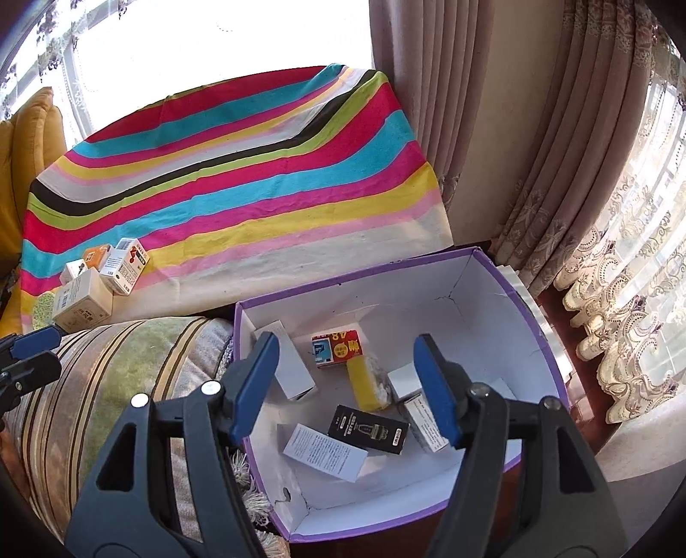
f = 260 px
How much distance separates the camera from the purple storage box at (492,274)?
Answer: 28.6 centimeters from the camera.
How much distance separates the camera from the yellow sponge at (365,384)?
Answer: 26.4 centimeters from the camera.
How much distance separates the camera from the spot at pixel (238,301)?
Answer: 25.3 centimeters from the camera.
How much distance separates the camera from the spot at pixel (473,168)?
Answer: 70.6 centimeters from the camera.
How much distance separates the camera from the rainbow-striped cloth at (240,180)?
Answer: 40.9 centimeters from the camera.
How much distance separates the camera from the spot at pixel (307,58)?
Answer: 55.1 centimeters from the camera.
